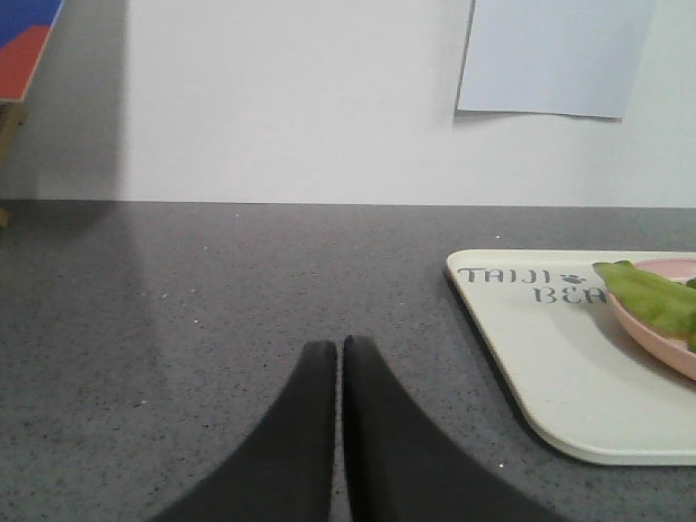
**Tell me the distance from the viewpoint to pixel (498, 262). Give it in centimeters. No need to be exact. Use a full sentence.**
The distance between the lens and pixel (498, 262) is 51 cm.

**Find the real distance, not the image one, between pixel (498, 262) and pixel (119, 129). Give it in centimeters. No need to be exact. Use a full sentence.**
Pixel (119, 129) lies at a distance from pixel (498, 262) of about 44 cm.

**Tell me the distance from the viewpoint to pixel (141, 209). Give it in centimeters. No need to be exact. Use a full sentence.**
Pixel (141, 209) sits 63 cm from the camera.

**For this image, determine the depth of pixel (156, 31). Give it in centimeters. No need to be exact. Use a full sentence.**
The distance from the camera to pixel (156, 31) is 59 cm.

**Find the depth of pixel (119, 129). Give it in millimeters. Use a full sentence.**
Pixel (119, 129) is at a depth of 630 mm.

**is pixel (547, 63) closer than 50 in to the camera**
yes

